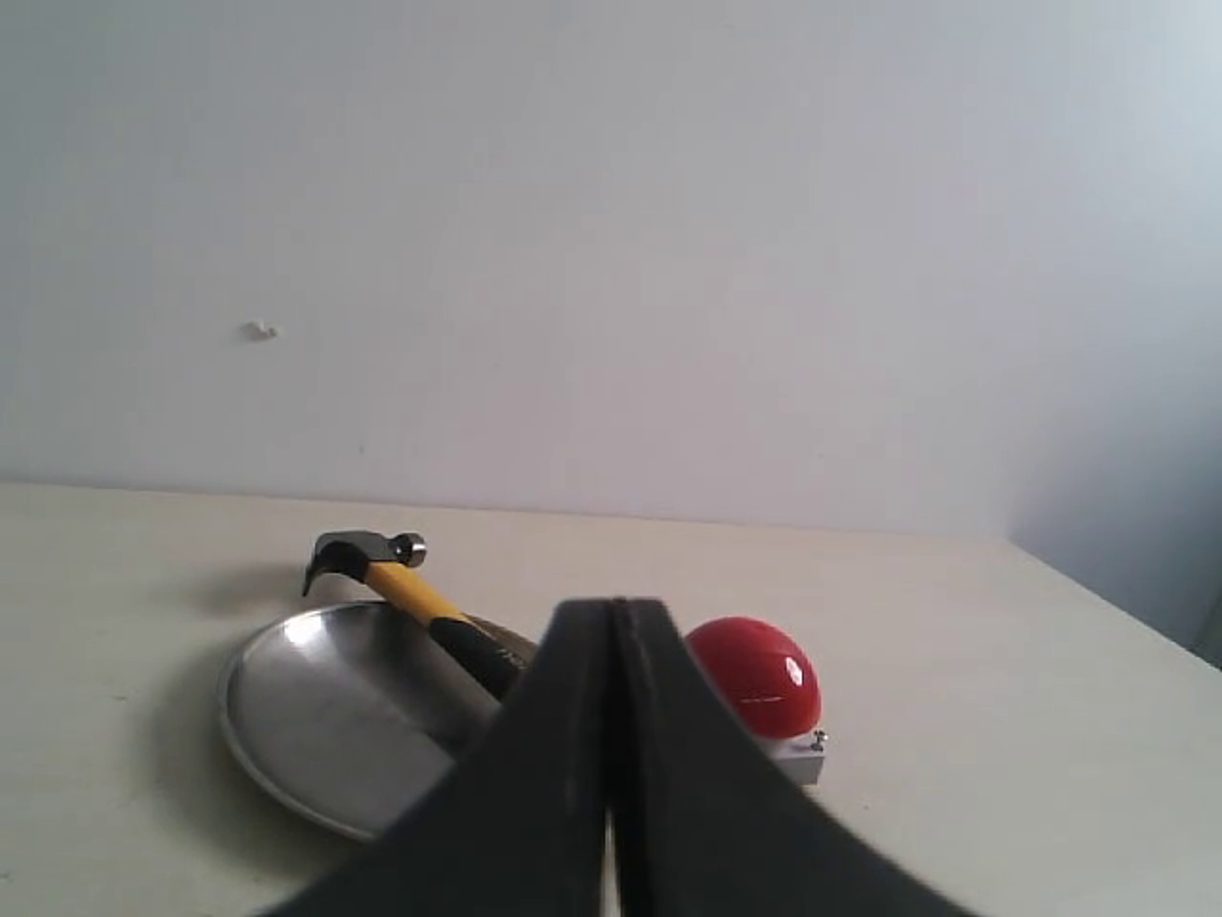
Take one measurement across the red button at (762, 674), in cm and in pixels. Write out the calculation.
True size ≈ 7.4 cm
Edges: (723, 620), (804, 731)
Size in pixels = √((804 - 723)² + (731 - 620)²) = 137 px
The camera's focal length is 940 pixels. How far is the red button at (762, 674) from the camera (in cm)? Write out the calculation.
Distance = focal length · true size / size in pixels = 940 · 7.4 / 137 = 50.8 cm
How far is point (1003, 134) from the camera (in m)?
0.840
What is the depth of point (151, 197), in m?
0.578
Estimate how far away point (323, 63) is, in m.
0.587
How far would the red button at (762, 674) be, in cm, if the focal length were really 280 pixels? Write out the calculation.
Distance = focal length · true size / size in pixels = 280 · 7.4 / 137 = 15.1 cm
